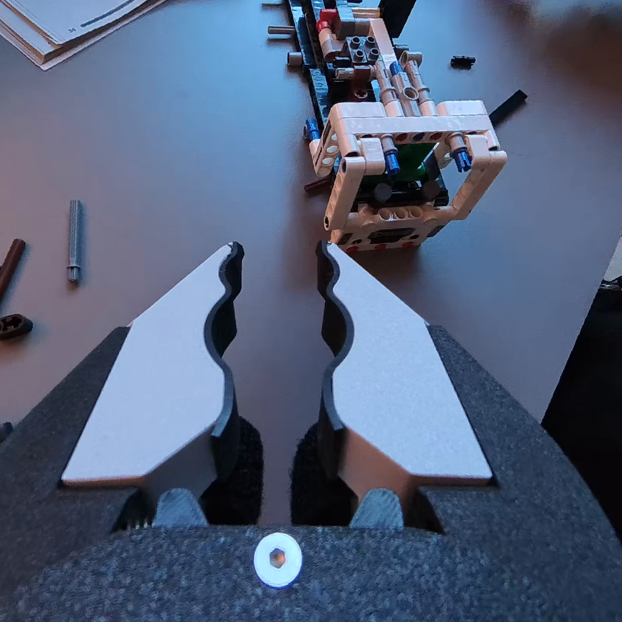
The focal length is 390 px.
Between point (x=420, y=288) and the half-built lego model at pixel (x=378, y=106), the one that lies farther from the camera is point (x=420, y=288).
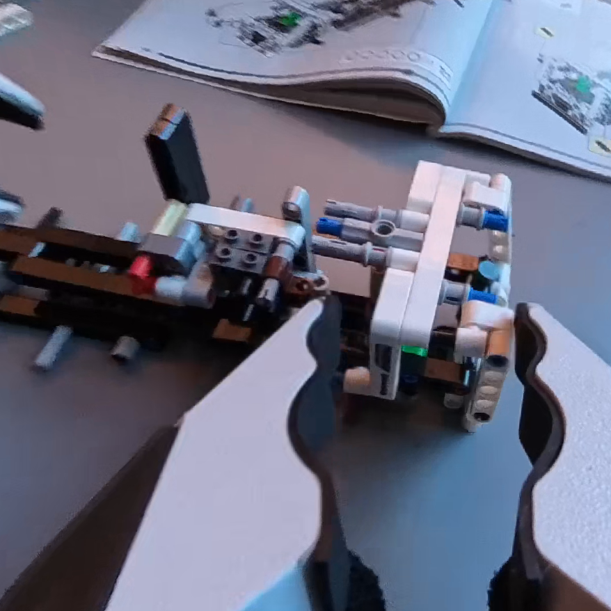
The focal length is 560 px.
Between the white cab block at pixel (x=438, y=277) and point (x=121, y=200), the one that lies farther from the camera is point (x=121, y=200).
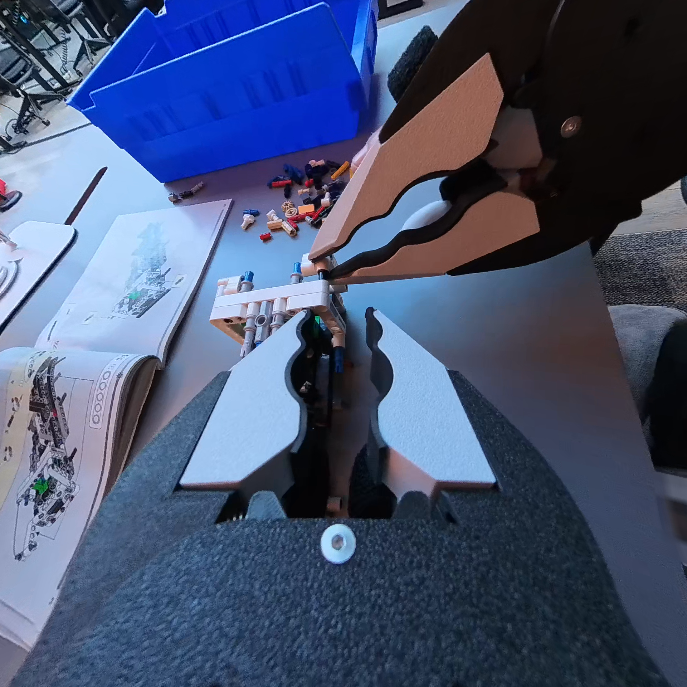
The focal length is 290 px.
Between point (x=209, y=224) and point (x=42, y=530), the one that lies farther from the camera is point (x=209, y=224).
